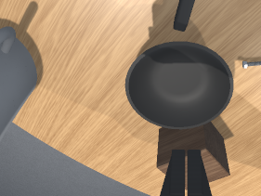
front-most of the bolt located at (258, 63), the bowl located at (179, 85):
the bolt
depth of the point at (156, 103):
225 mm
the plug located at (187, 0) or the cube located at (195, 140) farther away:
the cube
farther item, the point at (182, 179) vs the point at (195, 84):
the point at (195, 84)
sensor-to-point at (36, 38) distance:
213 mm
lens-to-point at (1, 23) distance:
209 mm
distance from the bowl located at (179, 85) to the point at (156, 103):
29 mm
